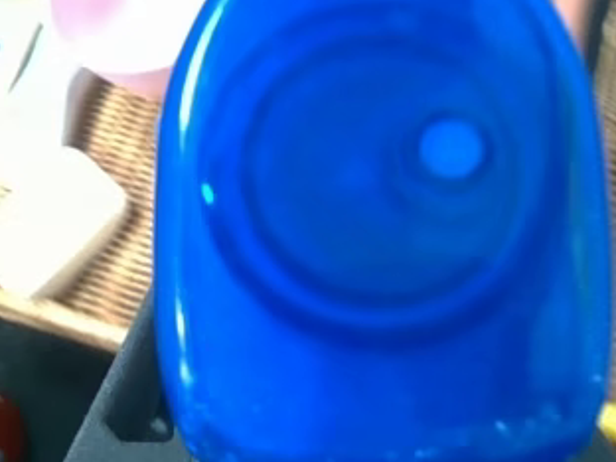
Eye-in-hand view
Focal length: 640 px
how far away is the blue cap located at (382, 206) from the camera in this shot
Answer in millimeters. Roughly 63 mm from the viewpoint.
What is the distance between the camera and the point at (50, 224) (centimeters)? Around 35.8 cm.
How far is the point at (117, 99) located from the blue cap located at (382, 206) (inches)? approx 15.1 in
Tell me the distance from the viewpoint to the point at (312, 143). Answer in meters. About 0.065 m from the camera.
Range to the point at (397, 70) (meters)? It's about 0.067 m away.
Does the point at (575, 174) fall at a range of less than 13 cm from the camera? Yep
